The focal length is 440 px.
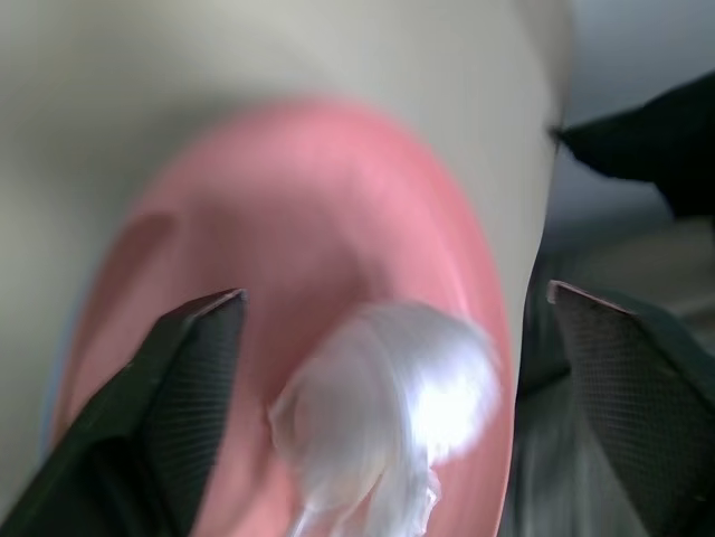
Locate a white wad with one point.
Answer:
[387,392]

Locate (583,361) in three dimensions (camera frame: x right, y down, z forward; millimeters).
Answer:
(47, 19, 90)

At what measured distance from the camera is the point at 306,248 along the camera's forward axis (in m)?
0.15

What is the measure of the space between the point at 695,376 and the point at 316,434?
9.5 centimetres

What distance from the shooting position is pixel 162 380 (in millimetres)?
61

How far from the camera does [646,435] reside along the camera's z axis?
7.1 centimetres

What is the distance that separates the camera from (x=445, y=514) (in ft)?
0.59

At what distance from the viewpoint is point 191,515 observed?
6.9cm

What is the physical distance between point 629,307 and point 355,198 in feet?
0.37

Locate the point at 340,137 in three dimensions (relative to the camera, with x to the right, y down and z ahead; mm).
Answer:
(-5, -52, 174)

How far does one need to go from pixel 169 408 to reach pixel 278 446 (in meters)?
0.07

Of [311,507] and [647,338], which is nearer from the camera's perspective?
[647,338]

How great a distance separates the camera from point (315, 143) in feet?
0.53

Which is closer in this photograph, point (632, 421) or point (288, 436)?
point (632, 421)

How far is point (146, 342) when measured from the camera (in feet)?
0.23

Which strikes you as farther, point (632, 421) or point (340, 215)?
point (340, 215)

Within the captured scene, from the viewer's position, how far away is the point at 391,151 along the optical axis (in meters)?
0.20
